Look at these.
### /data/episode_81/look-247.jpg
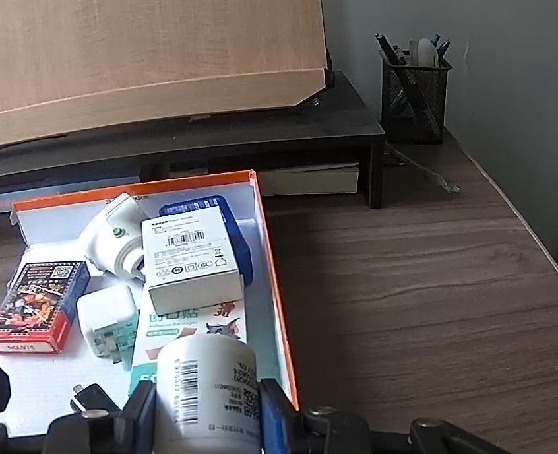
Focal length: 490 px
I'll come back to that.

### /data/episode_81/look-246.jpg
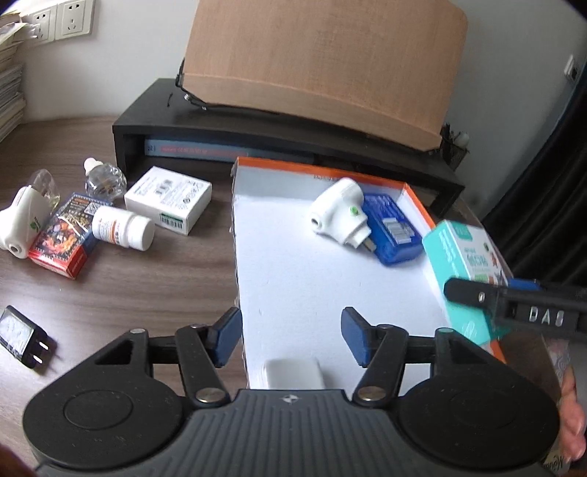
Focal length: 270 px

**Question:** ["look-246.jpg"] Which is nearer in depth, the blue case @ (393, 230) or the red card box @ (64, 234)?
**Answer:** the red card box

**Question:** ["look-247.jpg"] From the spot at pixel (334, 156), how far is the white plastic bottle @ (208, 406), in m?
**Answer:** approximately 0.359 m

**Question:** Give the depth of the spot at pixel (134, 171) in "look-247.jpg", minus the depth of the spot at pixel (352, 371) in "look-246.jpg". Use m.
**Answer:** 0.225 m

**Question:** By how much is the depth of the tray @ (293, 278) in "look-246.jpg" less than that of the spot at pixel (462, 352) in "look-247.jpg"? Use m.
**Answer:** 0.062 m

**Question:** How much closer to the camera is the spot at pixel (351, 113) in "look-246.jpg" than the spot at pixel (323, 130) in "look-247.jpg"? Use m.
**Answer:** 0.112 m

